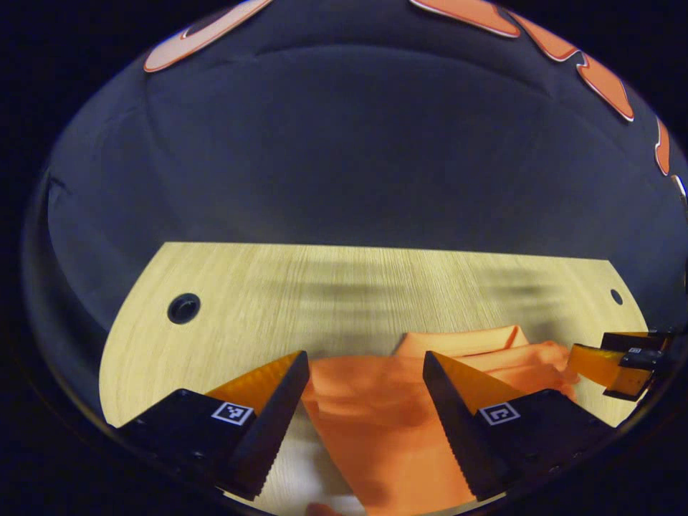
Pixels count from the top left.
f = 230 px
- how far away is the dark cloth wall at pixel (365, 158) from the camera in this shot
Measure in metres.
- 0.243 metres.
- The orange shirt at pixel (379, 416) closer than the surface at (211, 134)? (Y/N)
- Y.
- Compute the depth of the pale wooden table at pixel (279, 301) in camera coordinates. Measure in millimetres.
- 295 millimetres.
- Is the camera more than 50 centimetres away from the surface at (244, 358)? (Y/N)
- N.
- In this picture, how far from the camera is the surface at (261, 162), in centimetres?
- 25.3 centimetres.
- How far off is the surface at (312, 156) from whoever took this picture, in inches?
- 9.7 inches.
